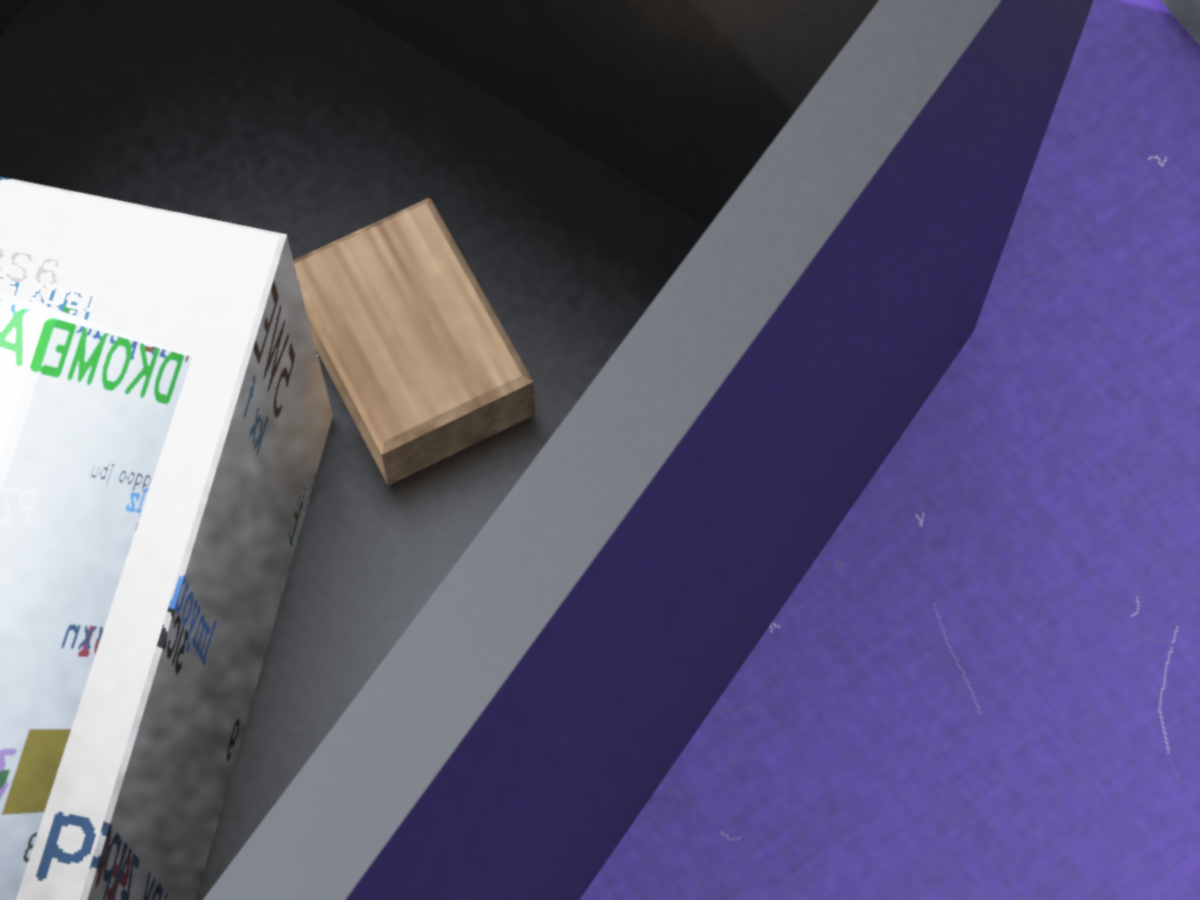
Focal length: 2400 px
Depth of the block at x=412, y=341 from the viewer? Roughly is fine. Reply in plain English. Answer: The depth at the block at x=412, y=341 is 424 millimetres.
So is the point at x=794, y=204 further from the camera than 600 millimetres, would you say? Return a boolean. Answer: False
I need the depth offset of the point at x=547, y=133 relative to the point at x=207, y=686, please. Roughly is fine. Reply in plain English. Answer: Behind the point at x=207, y=686, at a greater camera distance, sits the point at x=547, y=133, by 80 millimetres.
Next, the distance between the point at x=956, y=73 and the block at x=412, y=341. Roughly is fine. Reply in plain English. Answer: The Euclidean distance from the point at x=956, y=73 to the block at x=412, y=341 measures 165 millimetres.
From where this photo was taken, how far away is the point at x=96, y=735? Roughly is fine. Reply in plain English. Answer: In this image, the depth of the point at x=96, y=735 is roughly 340 millimetres.
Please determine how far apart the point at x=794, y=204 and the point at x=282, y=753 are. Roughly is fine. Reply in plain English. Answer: In the real scene, the point at x=794, y=204 and the point at x=282, y=753 are separated by 184 millimetres, point to point.
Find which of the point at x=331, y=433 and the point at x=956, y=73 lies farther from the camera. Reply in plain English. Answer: Between the point at x=331, y=433 and the point at x=956, y=73, the more distant from the lens is the point at x=331, y=433.
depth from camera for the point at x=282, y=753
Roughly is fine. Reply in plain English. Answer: The z-distance from the camera to the point at x=282, y=753 is 415 millimetres.
